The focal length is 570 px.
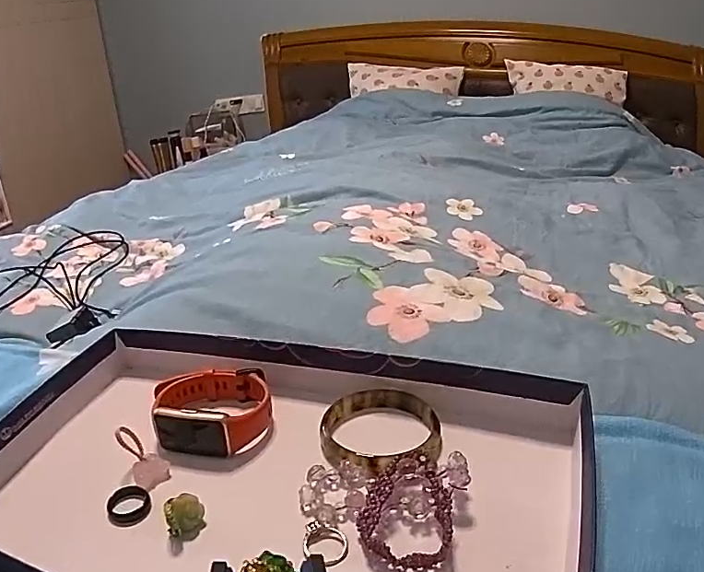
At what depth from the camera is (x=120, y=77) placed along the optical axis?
2694mm

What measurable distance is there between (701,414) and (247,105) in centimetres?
243.3

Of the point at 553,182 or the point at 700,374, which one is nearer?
the point at 700,374

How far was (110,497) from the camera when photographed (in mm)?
242

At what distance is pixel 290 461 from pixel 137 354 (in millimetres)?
150

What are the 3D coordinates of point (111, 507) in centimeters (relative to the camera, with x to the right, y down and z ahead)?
(-11.5, 10.4, 23.8)

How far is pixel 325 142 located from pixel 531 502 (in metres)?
1.512

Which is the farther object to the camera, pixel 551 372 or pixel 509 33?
pixel 509 33

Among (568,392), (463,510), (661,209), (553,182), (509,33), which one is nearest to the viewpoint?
(463,510)

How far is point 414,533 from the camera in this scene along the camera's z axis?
8.76 inches

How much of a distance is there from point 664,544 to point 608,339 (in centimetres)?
34.6

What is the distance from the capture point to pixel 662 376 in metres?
0.465

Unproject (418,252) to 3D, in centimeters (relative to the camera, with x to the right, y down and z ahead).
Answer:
(7.9, -4.1, 67.0)

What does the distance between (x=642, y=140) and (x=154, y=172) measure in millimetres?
2307

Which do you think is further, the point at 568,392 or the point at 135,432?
the point at 135,432

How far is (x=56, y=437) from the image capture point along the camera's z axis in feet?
0.972

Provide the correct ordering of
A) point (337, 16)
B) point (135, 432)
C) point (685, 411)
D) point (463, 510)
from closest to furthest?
point (463, 510) < point (135, 432) < point (685, 411) < point (337, 16)

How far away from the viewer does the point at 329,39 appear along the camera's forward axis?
2.222 m

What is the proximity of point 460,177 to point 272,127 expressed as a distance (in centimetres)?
151.5

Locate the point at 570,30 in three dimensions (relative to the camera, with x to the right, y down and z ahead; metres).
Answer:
(0.830, -1.000, 1.872)

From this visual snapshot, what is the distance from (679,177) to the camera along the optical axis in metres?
1.391

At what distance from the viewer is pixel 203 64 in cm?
253.1

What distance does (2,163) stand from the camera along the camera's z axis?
2.142 metres
